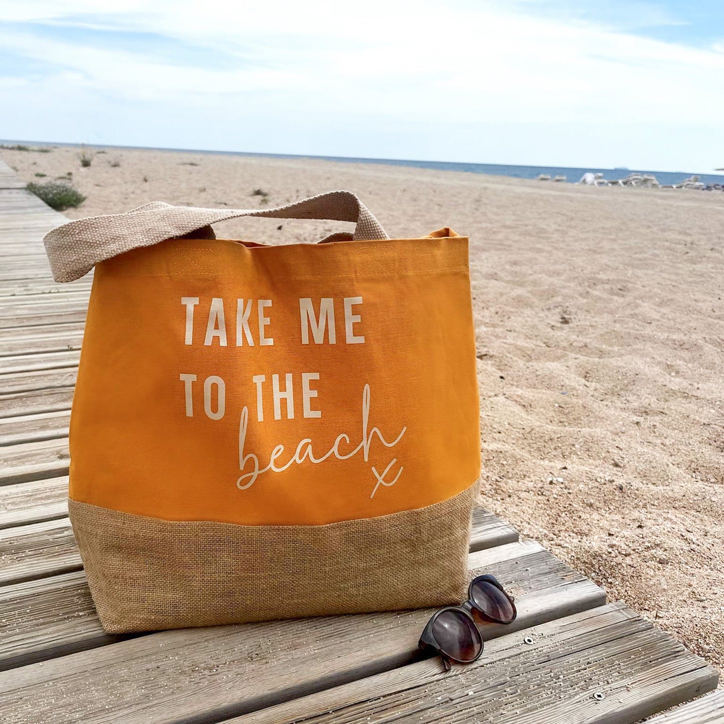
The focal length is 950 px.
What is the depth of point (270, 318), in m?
0.982
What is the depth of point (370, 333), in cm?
99.4
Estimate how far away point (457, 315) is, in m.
1.036
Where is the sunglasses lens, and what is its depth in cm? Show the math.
Pixel: (457, 636)
Endpoints: (439, 615), (477, 657)
Apparent size = √((477 - 439)² + (657 - 615)²) = 57 px
Actual size ≈ 5.7 cm
Distance from the camera = focal length × actual size / apparent size = 950 × 5.7 / 57 = 95.0 cm
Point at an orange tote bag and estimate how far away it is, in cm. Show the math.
Pixel: (269, 416)
Endpoints: (92, 220), (439, 604)
Apparent size = √((439 - 92)² + (604 - 220)²) = 518 px
Actual size ≈ 52.9 cm
Distance from the camera = focal length × actual size / apparent size = 950 × 52.9 / 518 = 97.0 cm
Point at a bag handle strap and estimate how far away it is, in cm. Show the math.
Pixel: (182, 223)
Endpoints: (45, 246), (364, 206)
Apparent size = √((364 - 45)² + (246 - 206)²) = 321 px
Actual size ≈ 32.6 cm
Distance from the camera = focal length × actual size / apparent size = 950 × 32.6 / 321 = 96.5 cm
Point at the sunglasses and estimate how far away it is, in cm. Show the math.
Pixel: (463, 623)
Endpoints: (436, 652), (504, 588)
Apparent size = √((504 - 436)² + (652 - 588)²) = 93 px
Actual size ≈ 9.5 cm
Distance from the camera = focal length × actual size / apparent size = 950 × 9.5 / 93 = 97.0 cm
